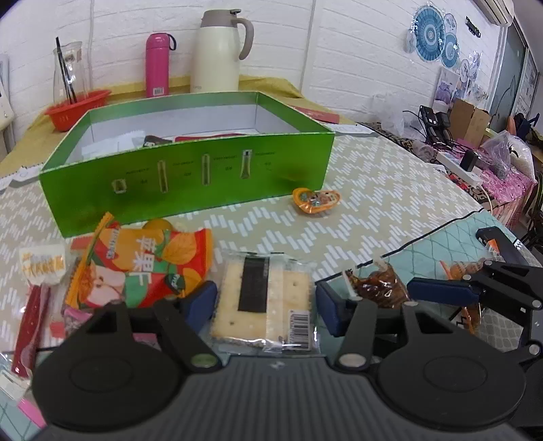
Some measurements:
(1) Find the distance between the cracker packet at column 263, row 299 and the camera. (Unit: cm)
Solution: Around 13.8 centimeters
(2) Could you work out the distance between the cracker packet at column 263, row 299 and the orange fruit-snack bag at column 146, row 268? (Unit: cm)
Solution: Around 7.6 centimeters
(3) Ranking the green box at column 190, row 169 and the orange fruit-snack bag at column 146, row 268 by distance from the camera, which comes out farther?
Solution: The green box
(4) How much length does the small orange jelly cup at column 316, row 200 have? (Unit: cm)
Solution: Around 4.4 centimeters
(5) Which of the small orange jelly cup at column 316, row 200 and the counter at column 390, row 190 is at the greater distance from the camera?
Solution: The counter
